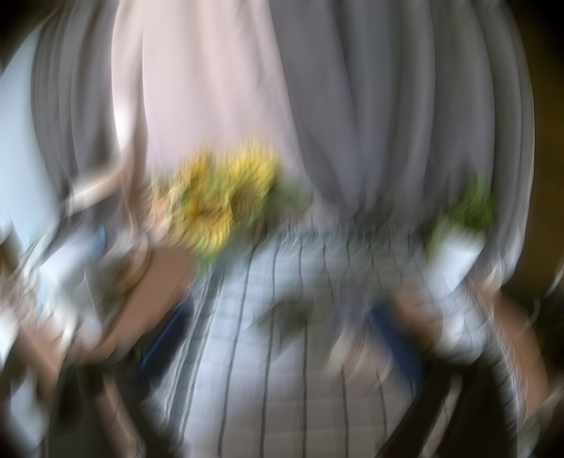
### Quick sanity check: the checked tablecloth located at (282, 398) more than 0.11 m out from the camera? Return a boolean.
true

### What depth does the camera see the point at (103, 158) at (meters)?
about 0.49 m

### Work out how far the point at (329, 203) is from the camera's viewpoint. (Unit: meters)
about 0.60 m

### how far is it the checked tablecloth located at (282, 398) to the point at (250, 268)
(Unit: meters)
about 0.31 m

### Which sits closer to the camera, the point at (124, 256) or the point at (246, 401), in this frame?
the point at (246, 401)

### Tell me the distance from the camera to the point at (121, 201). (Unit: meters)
about 0.51 m

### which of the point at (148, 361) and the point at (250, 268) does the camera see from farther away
the point at (250, 268)

